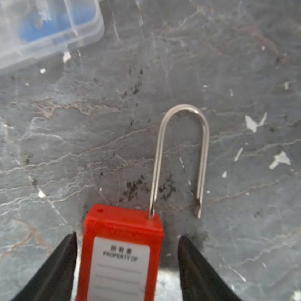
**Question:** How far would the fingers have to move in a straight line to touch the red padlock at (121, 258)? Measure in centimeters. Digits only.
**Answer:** 0.8

